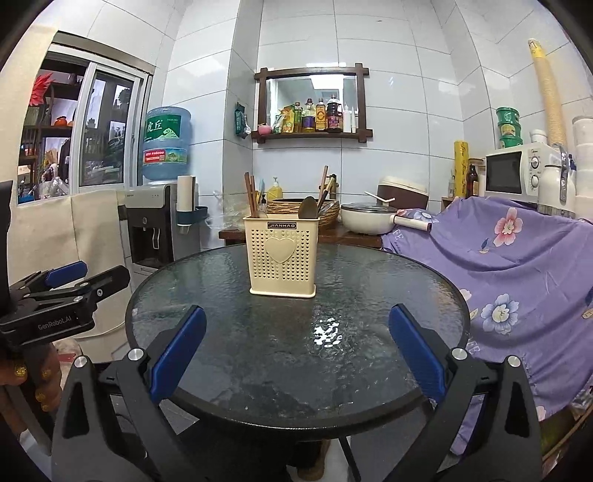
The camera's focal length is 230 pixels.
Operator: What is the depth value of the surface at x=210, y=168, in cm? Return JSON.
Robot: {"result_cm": 113.3}
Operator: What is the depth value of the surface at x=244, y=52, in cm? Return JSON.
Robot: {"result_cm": 110.4}
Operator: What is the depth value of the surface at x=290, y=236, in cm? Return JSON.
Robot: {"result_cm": 42.0}
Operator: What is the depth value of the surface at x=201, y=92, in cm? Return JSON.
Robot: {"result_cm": 104.4}
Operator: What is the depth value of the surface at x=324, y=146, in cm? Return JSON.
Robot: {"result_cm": 138.2}
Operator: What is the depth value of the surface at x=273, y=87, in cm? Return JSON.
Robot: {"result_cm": 135.2}
